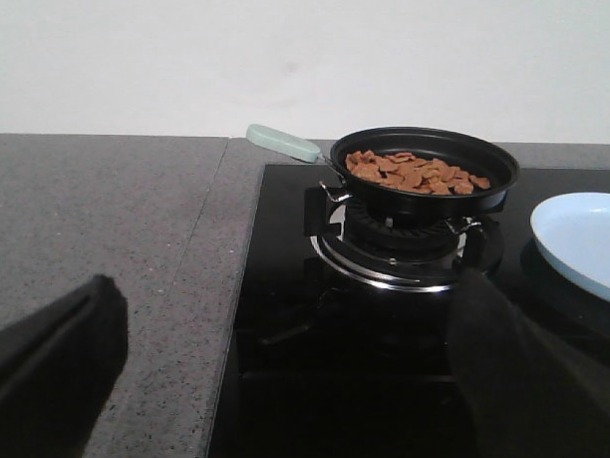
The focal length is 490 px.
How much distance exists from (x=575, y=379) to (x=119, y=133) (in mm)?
736

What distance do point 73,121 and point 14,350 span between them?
72.4 cm

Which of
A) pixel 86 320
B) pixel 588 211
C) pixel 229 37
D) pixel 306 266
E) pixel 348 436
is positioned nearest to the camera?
pixel 86 320

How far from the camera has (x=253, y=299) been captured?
40.2 centimetres

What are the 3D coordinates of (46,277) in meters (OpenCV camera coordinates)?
(-0.225, 0.042, 0.429)

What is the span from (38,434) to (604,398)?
0.081m

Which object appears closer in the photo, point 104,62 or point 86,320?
point 86,320

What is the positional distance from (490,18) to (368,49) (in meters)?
0.161

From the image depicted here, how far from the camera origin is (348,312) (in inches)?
15.33

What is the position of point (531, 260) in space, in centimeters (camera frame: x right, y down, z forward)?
(21.0, 2.9, 45.9)

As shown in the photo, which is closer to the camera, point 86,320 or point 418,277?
point 86,320

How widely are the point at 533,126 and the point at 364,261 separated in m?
0.442

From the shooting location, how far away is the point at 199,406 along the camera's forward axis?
320 millimetres

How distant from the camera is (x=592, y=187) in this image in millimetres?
594

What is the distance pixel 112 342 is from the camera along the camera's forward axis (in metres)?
0.094

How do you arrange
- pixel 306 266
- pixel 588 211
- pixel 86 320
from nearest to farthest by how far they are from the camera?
pixel 86 320
pixel 306 266
pixel 588 211

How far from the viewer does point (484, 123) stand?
0.714m

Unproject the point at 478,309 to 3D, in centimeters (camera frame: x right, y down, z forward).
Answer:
(3.4, 1.6, 9.7)

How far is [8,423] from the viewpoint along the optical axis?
2.64 inches

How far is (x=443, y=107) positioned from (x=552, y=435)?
0.676 meters

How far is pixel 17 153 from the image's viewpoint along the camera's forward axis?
0.655 m

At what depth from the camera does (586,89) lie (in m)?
0.686
